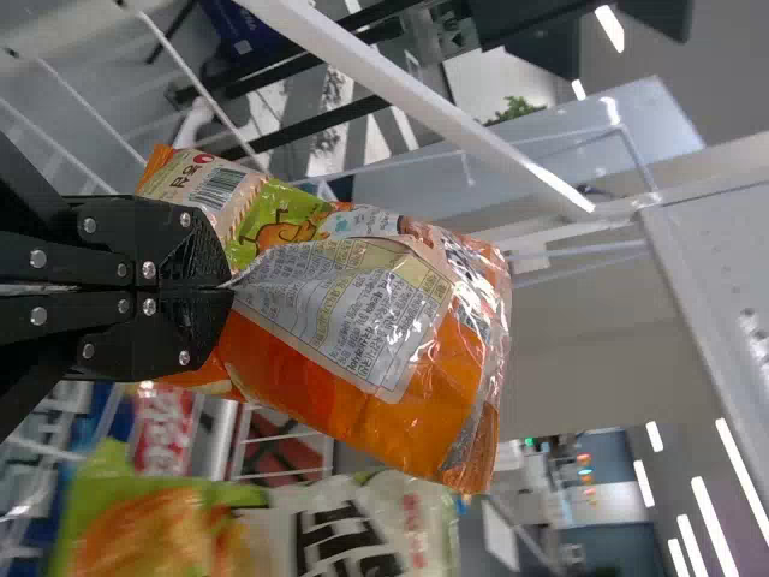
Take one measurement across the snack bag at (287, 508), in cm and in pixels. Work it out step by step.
True size ≈ 20.7 cm
Edges: (66, 508), (453, 508)
Size in the image = 453 - 66 = 387 px
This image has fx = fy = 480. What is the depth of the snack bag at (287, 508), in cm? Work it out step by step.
Distance = focal length × true size / size in the image = 480 × 20.7 / 387 = 25.7 cm
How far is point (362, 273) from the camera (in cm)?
16.4
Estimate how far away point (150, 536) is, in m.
0.236
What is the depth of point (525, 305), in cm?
154.6
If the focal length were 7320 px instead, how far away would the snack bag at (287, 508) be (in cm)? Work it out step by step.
Distance = focal length × true size / size in the image = 7320 × 20.7 / 387 = 391.5 cm
